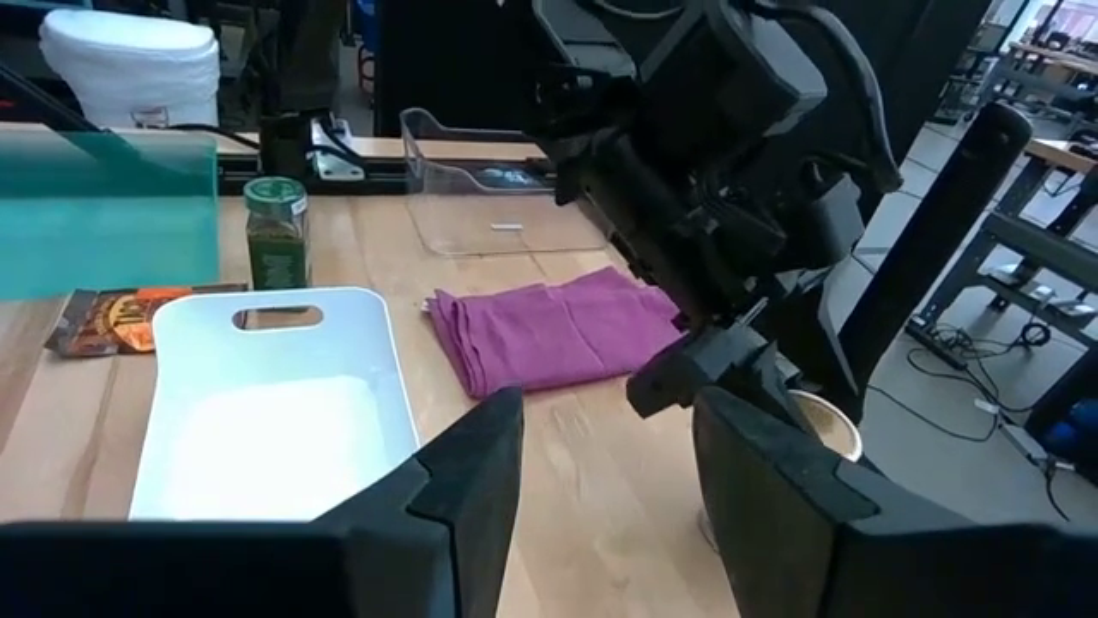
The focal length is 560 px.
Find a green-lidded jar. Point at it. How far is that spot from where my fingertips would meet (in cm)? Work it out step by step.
Where the fingertips would meet: at (604, 407), depth ≈ 10.9 cm
Green-lidded jar: at (277, 199), depth ≈ 42.5 cm
Forward = object depth − fingertip depth = 42.5 − 10.9 = 31.6 cm
Right of the fingertips ≈ -22.1 cm
Down from the fingertips ≈ -10.5 cm
Straight-line distance = √(forward² + right² + down²) = √(31.6² + (-22.1)² + (-10.5)²) = 40.0 cm
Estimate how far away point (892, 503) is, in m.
0.062
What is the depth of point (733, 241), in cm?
28.5
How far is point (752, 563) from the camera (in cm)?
7.9
